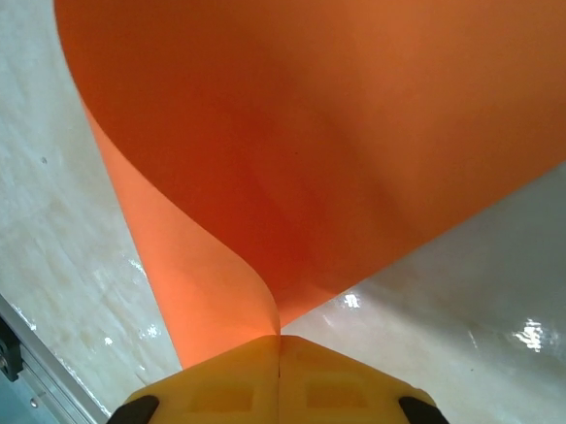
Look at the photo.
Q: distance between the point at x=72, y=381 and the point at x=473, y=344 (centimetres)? 28.9
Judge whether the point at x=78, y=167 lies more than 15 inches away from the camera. No
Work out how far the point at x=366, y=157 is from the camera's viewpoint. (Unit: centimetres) 8.6
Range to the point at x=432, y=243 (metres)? 0.087
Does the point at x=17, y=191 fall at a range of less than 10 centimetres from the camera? No
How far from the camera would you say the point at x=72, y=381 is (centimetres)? 27.6
